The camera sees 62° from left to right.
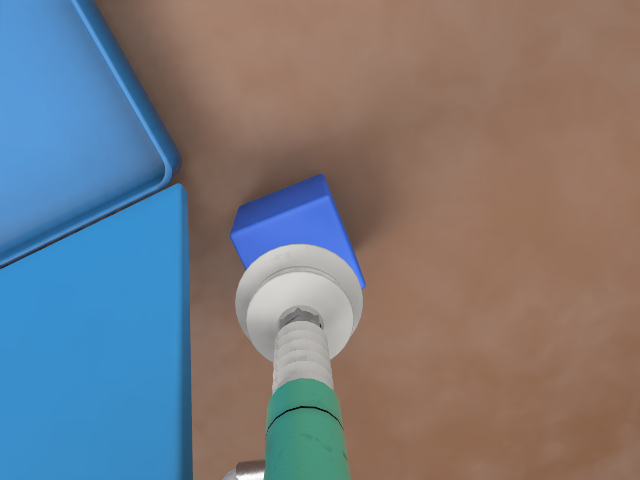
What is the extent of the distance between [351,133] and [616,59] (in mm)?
137

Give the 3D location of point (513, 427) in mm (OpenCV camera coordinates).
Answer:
(121, 117, 336)

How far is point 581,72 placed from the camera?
26.8 centimetres

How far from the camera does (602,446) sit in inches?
13.57

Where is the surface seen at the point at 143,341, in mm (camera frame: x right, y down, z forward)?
(-57, 33, 173)

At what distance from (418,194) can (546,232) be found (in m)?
0.076

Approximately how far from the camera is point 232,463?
1.088ft

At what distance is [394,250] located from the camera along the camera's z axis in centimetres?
29.3

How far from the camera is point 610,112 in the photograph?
27.6 cm

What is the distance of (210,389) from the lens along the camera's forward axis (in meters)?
0.314

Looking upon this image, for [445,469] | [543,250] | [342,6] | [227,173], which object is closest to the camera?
[342,6]

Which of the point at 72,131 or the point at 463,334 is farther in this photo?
the point at 463,334

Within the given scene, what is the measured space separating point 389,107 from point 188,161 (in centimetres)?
10.4

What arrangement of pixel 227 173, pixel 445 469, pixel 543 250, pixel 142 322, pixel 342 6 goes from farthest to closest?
pixel 445 469 → pixel 543 250 → pixel 227 173 → pixel 342 6 → pixel 142 322

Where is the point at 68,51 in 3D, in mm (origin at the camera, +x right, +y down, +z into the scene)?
(-116, -87, 248)

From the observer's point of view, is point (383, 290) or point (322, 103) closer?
point (322, 103)

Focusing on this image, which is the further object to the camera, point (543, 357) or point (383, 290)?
point (543, 357)

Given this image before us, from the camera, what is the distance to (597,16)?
260mm

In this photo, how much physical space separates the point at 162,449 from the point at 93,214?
0.142 m

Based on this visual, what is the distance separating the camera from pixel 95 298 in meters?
0.202

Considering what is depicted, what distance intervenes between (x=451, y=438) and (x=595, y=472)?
10.3 centimetres

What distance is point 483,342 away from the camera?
0.315 metres

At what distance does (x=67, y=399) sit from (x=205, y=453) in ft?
0.591
